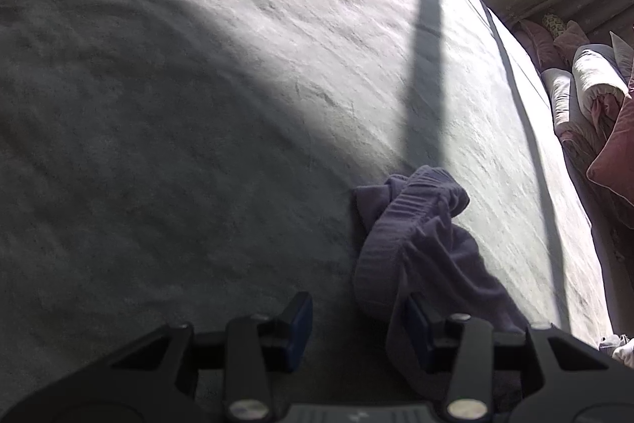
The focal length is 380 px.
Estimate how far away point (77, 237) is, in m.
0.109
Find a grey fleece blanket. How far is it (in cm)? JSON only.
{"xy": [190, 59], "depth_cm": 17.8}
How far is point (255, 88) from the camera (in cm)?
20.5
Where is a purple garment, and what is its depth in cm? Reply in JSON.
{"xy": [412, 251], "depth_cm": 16.8}
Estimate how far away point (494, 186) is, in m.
0.408
